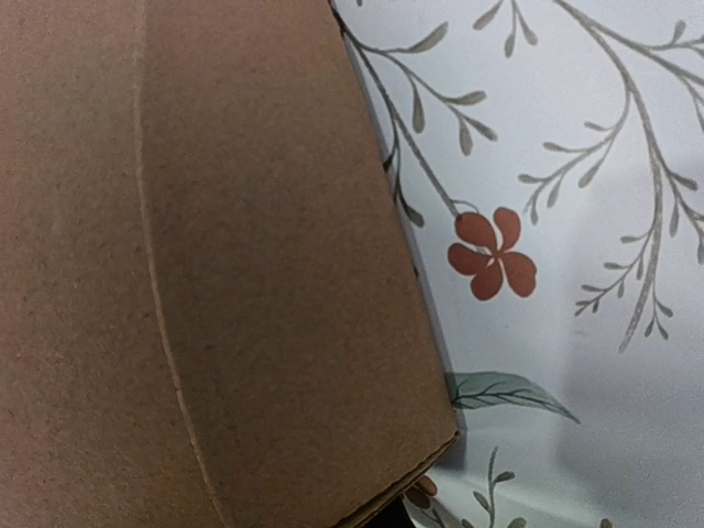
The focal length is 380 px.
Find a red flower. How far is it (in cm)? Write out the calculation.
Pixel: (495, 263)
Opposite edges: (486, 217), (496, 294)
Size in the image = sqrt((496 - 486)^2 + (294 - 217)^2) = 78 px
Actual size: about 1.4 cm
Distance = focal length * actual size / size in the image = 380 * 1.4 / 78 = 6.8 cm
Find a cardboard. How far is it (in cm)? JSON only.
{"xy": [218, 354], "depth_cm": 4.3}
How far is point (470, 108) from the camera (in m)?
0.065
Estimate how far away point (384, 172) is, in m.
0.076
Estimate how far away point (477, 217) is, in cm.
6.7
